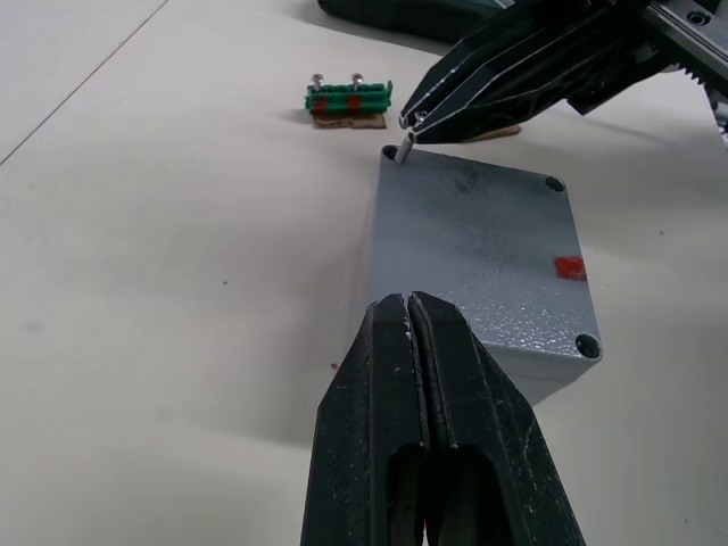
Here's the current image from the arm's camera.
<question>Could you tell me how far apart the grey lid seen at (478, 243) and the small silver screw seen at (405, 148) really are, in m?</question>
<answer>around 0.042 meters</answer>
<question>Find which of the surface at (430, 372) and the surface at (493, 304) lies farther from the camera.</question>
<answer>the surface at (493, 304)</answer>
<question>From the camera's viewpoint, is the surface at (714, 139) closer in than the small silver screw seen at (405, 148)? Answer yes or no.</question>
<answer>no</answer>
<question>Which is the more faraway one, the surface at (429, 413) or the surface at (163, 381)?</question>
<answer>the surface at (163, 381)</answer>
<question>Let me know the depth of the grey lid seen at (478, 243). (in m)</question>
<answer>around 0.143 meters</answer>
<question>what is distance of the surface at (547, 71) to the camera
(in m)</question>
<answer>around 0.142 meters</answer>
